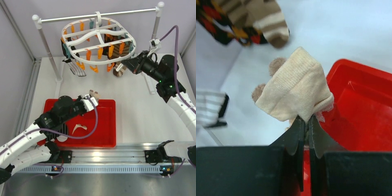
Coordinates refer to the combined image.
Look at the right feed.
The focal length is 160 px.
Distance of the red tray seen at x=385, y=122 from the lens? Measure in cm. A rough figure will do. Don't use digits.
thirty-one centimetres
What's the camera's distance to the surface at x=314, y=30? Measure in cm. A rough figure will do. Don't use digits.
forty-eight centimetres
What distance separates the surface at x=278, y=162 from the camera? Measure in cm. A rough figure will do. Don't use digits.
four centimetres
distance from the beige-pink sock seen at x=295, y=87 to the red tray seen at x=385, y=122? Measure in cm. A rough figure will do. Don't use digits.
twenty-eight centimetres
